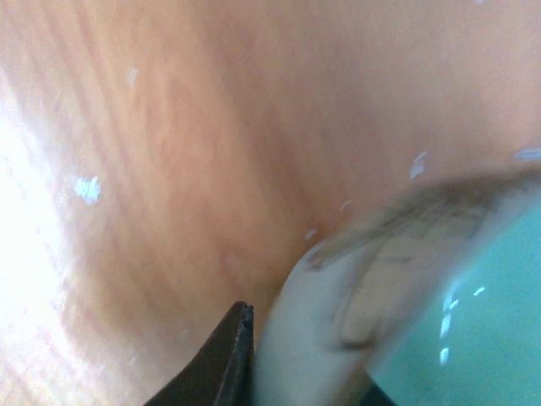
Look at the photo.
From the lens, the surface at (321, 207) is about 12 cm away.
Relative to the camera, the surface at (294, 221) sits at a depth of 11 cm.
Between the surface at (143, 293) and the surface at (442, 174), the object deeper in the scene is the surface at (442, 174).
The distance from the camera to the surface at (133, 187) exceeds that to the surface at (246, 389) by 3 cm.
